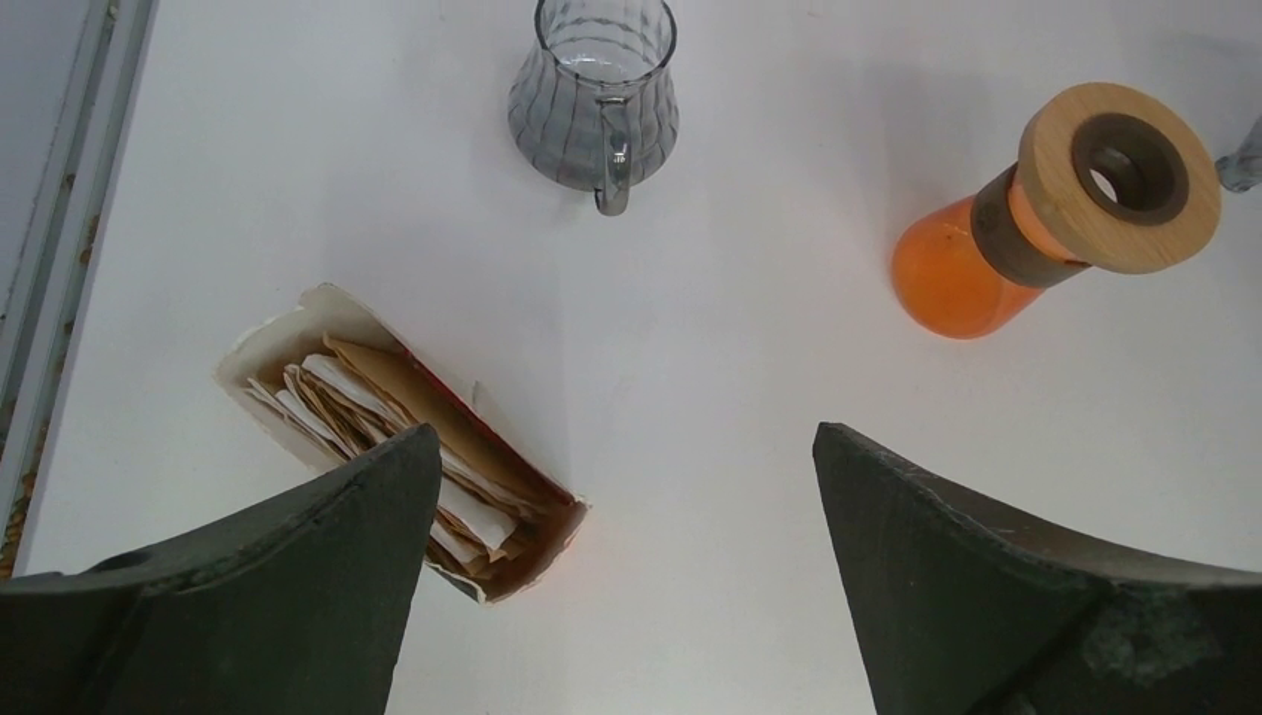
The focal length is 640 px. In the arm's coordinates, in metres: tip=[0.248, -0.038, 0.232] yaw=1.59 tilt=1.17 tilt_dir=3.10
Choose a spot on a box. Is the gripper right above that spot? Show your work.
Box: pixel (331, 313)
Where the gripper would land: (574, 503)
Error right in the picture ≈ -0.103 m
Error up in the picture ≈ 0.064 m
Picture right, in the arm's axes = (cos(yaw), sin(yaw)) = (cos(1.59), sin(1.59)) = (-0.019, 1.000)
Picture up, in the arm's axes = (-sin(yaw), cos(yaw)) = (-1.000, -0.019)
Move = error right · picture right + error up · picture up = -0.103 · (-0.019, 1.000) + 0.064 · (-1.000, -0.019) = (-0.062, -0.104) m
Target = tip + move = (0.248, -0.038) + (-0.062, -0.104) = (0.186, -0.142) m
Length of the move = √((-0.062)² + (-0.104)²) = 0.121 m
Lined up (within 0.02 m)? 0.121 ≥ 0.02, so no
